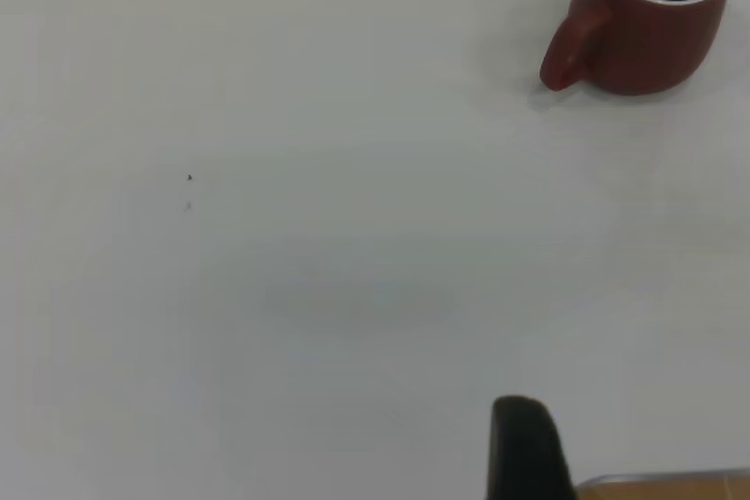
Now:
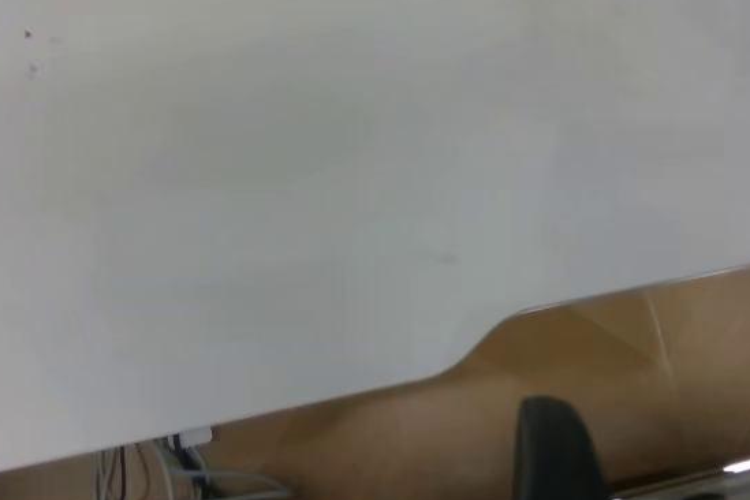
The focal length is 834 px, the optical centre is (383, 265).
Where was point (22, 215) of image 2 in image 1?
[154, 321]
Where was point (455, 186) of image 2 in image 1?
[548, 345]
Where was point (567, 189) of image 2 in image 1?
[658, 362]
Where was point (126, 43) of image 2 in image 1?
[271, 189]
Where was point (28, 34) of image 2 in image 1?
[191, 174]
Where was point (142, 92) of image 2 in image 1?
[277, 230]
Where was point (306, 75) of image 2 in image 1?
[422, 232]
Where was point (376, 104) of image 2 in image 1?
[481, 263]
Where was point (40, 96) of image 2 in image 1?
[190, 224]
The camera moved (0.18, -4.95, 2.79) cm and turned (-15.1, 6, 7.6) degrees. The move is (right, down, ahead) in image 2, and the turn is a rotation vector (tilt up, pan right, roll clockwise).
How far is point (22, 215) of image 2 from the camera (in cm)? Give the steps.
Same point in image 1: (154, 321)
Lens distortion: small
Without the rotation = (154, 321) rotated by (15.1, -6, -7.6) degrees = (48, 135)
Shift in y = 135 - 215 = -80 px
Pixels from centre = 135 - 265 = -130 px
Depth = (focal length * move down - pixels from centre * move ahead) / shift = (834 * (-4.95) - (-130) * 2.79) / (-80) = (-4128.3 - (-362.7)) / (-80) = -3765.6 / (-80) = 47.1 cm
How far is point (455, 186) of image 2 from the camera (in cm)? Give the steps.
Same point in image 1: (548, 345)
Lens distortion: small
Without the rotation = (548, 345) rotated by (15.1, -6, -7.6) degrees = (454, 108)
Shift in y = 108 - 186 = -78 px
Pixels from centre = 108 - 265 = -157 px
Depth = (focal length * move down - pixels from centre * move ahead) / shift = (834 * (-4.95) - (-157) * 2.79) / (-78) = (-4128.3 - (-438.03)) / (-78) = -3690.27 / (-78) = 47.3 cm
